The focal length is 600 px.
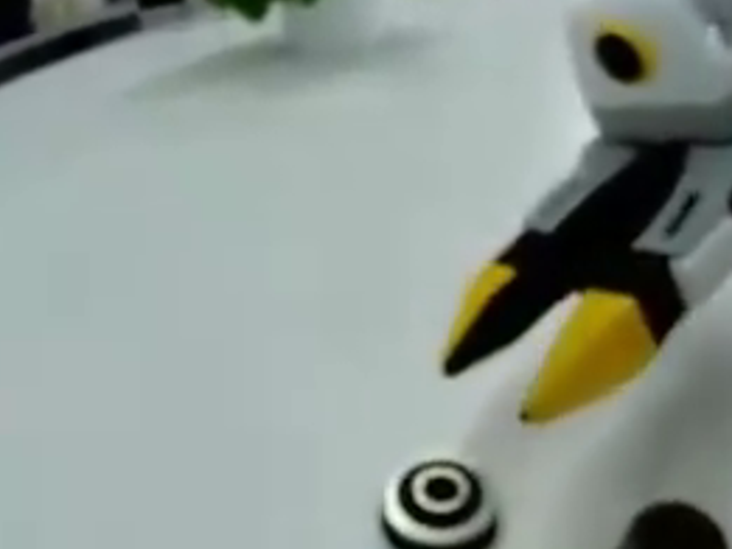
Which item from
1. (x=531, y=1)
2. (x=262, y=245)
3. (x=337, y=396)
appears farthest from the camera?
(x=531, y=1)

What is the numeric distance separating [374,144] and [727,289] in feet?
1.041

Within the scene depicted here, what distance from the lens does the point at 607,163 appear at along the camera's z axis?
0.237 m

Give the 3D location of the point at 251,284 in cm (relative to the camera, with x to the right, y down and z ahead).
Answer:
(-6.7, 0.5, 34.6)

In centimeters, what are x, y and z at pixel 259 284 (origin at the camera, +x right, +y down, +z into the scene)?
(-6.2, 0.5, 34.6)

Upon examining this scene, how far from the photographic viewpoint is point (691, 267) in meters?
0.172

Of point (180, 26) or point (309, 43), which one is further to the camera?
point (180, 26)

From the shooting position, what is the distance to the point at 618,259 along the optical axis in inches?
7.56

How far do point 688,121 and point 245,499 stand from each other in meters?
0.226

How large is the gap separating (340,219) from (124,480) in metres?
0.232

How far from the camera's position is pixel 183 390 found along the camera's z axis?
10.77 inches

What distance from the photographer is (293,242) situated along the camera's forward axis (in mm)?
383

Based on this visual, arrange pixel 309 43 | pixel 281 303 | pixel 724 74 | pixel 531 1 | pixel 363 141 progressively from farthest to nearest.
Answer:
pixel 531 1, pixel 309 43, pixel 363 141, pixel 281 303, pixel 724 74

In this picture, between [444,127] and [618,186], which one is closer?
[618,186]

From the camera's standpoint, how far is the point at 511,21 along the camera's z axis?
1083mm

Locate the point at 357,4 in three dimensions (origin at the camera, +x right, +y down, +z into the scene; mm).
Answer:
(-16, -373, 764)

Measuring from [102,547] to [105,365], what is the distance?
0.366 ft

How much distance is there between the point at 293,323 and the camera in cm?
31.4

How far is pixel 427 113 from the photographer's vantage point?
0.593 metres

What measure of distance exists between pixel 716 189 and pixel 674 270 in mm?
39

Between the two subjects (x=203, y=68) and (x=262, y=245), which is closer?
(x=262, y=245)

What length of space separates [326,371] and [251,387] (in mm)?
37

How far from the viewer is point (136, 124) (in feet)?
2.023
